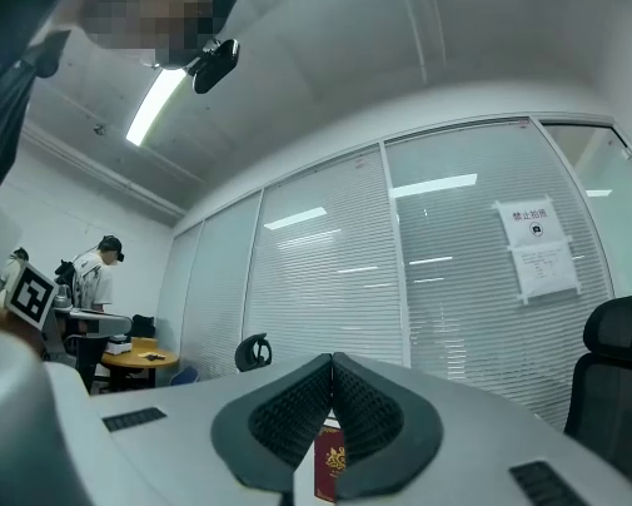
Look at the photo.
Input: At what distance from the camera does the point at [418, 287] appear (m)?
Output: 0.783m
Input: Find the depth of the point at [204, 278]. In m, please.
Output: 1.821m
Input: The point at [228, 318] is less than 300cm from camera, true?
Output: Yes
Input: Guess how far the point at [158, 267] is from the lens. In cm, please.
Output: 269.9cm
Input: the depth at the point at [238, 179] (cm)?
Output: 214.8cm
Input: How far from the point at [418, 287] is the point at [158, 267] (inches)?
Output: 142.5in
